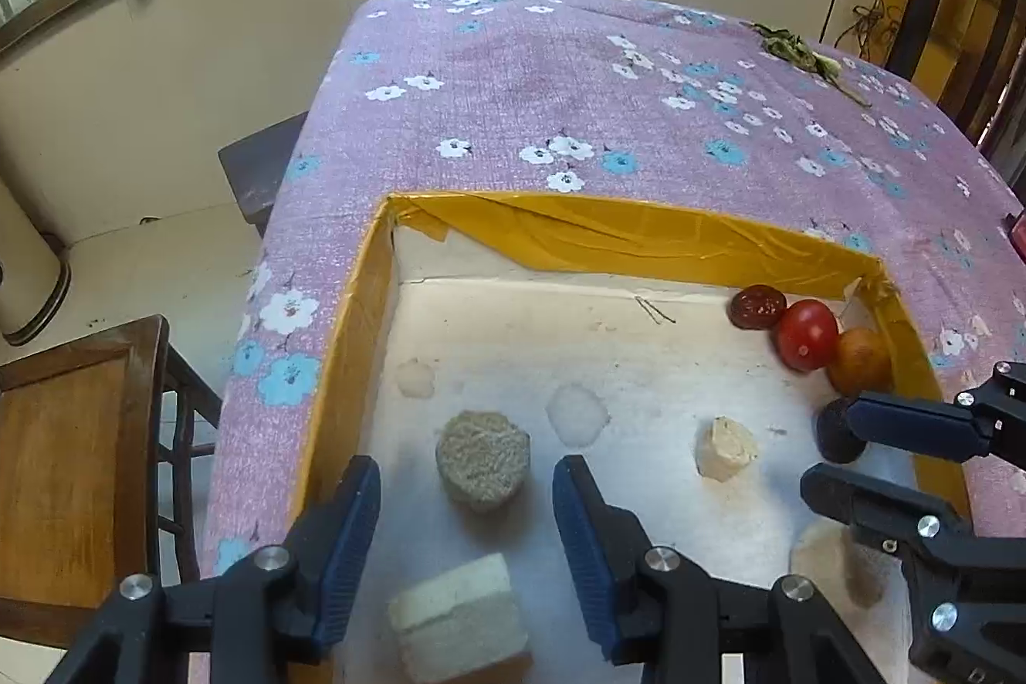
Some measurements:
Prompt: Measure the width of the grey round foam plug from the image. Give it in centimetres. Just the number.
Response: 2.8

Prompt: Depth-wise, which is further back, the white foam block or the grey round foam plug?
Response: grey round foam plug

Prompt: camera to the purple flowered tablecloth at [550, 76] distance pls
Give it in centimetres. Just the number.
Response: 30.3

